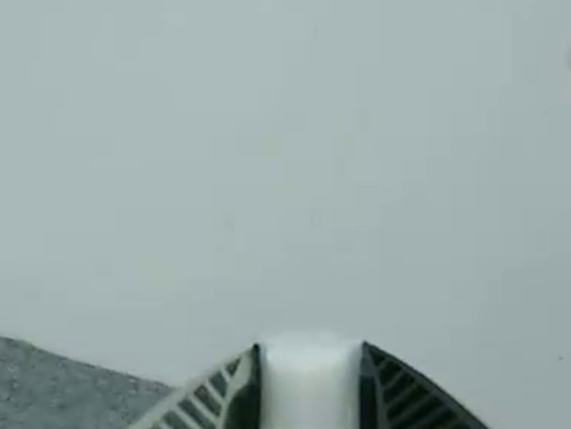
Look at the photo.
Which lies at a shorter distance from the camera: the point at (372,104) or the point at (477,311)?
The point at (372,104)
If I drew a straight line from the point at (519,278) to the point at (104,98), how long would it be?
Approximately 14 in
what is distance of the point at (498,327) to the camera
Approximately 23 in
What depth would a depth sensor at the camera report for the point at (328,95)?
Approximately 20 in
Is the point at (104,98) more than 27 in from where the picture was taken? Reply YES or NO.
NO
